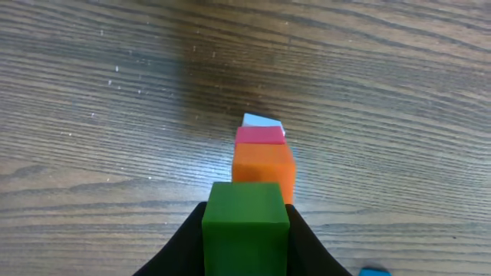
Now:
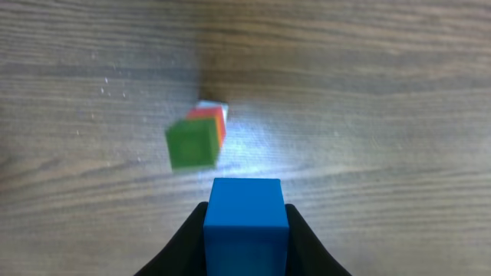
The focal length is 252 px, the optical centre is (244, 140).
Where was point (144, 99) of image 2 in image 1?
[167, 100]
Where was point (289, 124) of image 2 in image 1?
[355, 155]
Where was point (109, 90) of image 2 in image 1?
[119, 82]
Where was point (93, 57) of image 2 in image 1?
[102, 34]
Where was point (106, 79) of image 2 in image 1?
[117, 67]
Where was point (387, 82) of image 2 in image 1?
out of view
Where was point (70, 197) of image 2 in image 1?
[52, 214]
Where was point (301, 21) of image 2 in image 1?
[401, 19]
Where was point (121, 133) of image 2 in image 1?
[130, 141]
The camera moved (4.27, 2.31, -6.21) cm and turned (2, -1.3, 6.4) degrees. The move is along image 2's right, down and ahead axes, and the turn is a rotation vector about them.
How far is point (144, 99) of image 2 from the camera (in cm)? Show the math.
Same point in image 1: (167, 100)
Lens distortion: small
With the camera's turn undone = (167, 100) rotated by (-2, 1.3, -6.4) degrees = (170, 118)
Shift in x = 170 − 144 = 26 px
Pixels from centre = 170 − 244 = -74 px
Depth = (focal length × move right − pixels from centre × move ahead) / shift = (252 × 4.27 − (-74) × (-6.21)) / 26 = (1076.04 − 459.54) / 26 = 616.5 / 26 = 23.7 cm
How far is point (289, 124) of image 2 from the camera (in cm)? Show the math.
Same point in image 1: (355, 155)
Lens distortion: small
With the camera's turn undone = (355, 155) rotated by (-2, 1.3, -6.4) degrees = (364, 151)
Shift in x = 364 − 289 = 75 px
Pixels from centre = 364 − 244 = 120 px
Depth = (focal length × move right − pixels from centre × move ahead) / shift = (252 × 4.27 − 120 × (-6.21)) / 75 = (1076.04 − (-745.2)) / 75 = 1821.24 / 75 = 24.3 cm
